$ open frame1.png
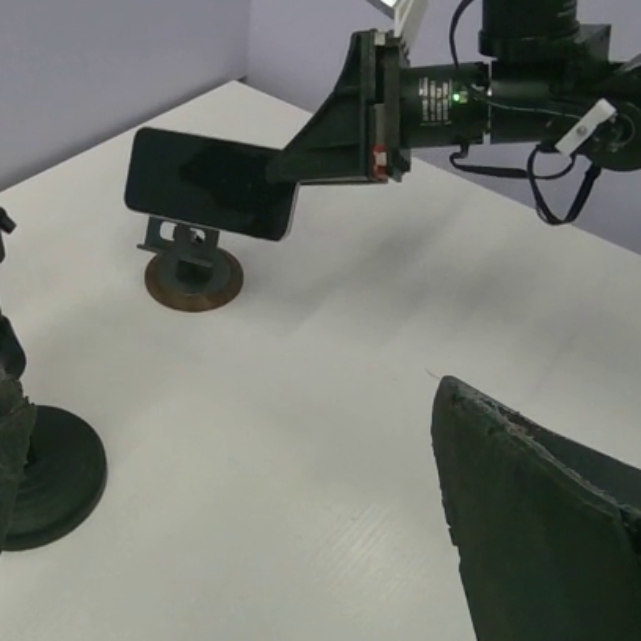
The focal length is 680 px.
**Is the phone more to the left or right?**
left

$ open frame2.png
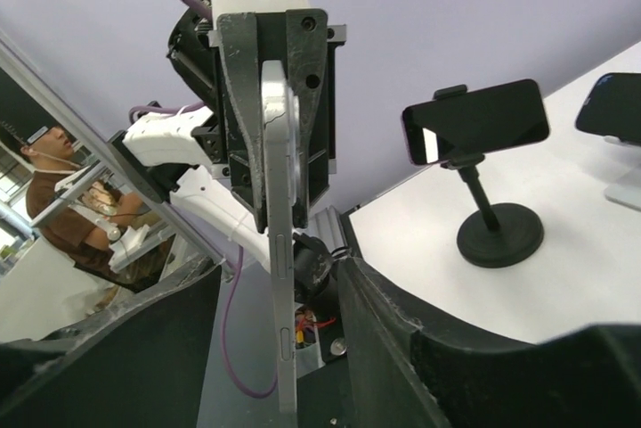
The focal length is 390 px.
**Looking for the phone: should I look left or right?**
right

